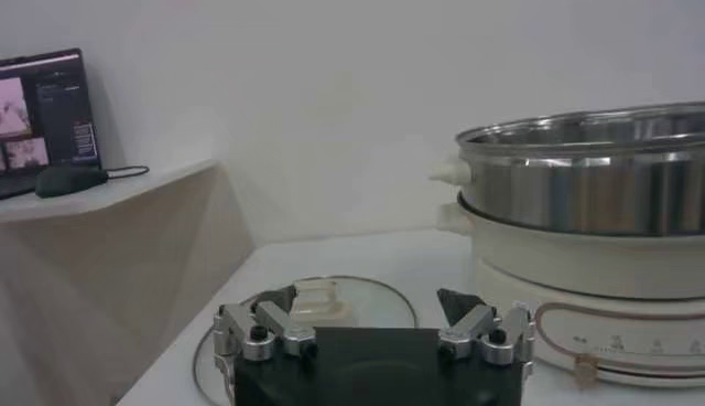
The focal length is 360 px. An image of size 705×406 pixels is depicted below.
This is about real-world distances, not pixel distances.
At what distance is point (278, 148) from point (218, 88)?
0.572 feet

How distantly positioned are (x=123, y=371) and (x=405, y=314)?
0.95 m

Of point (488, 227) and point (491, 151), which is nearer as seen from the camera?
point (491, 151)

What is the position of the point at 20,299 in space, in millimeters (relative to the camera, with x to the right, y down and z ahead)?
(-926, 263, 996)

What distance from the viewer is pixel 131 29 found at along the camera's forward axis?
0.75m

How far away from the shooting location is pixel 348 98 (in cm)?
73.1

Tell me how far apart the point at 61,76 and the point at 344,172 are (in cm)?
63.9

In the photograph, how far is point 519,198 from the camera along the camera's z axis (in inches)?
12.98

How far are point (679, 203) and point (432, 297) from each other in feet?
1.05

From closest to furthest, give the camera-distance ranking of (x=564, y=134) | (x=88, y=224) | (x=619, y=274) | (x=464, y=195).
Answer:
1. (x=619, y=274)
2. (x=464, y=195)
3. (x=564, y=134)
4. (x=88, y=224)

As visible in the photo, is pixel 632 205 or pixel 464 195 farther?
pixel 464 195

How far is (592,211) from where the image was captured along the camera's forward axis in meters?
0.29

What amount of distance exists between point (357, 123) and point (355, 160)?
7.7 centimetres

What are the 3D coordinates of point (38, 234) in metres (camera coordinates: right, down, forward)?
(-0.813, 0.077, 0.922)

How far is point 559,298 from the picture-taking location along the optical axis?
0.33m

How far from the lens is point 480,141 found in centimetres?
48.1

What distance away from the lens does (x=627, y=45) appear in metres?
0.63

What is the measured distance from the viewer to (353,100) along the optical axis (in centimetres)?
73.1

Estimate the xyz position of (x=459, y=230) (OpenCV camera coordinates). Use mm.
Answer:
(121, 29, 413)

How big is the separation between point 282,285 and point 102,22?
673 mm

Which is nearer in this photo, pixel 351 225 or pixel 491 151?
pixel 491 151

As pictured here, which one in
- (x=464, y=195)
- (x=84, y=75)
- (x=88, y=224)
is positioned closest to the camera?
(x=464, y=195)

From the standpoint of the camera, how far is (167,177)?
630mm
